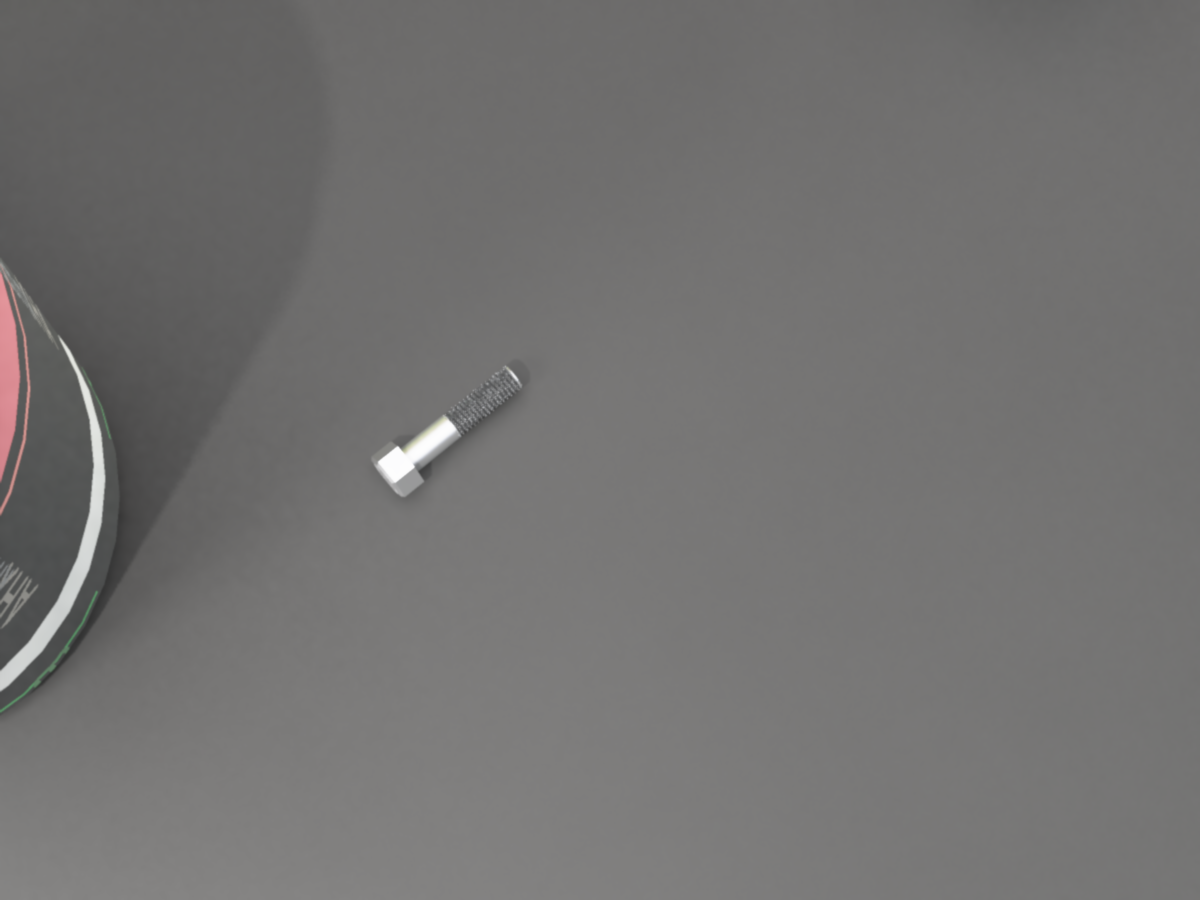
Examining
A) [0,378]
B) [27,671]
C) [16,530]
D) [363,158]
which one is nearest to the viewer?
[0,378]

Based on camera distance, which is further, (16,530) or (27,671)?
(27,671)

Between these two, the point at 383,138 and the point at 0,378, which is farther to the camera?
the point at 383,138

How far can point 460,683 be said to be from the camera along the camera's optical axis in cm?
50.9

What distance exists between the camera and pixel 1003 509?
515 mm

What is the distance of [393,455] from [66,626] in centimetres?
6.1

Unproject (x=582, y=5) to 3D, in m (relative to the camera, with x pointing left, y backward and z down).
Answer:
(0.003, -0.533, -0.078)

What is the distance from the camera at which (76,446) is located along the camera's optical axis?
46.8 centimetres

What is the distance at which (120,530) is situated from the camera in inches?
20.26

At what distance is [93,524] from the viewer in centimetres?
48.7

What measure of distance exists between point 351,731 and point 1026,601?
4.56 inches

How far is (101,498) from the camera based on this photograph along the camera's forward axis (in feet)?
1.61

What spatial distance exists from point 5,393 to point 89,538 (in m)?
0.08

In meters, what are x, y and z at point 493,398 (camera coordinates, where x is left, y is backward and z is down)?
(0.018, -0.514, -0.009)

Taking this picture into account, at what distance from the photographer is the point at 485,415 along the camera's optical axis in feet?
1.69

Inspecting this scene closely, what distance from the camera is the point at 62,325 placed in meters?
0.52

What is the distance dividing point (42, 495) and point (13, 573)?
0.01 m

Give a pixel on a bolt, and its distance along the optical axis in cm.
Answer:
[441,433], 51.1 cm
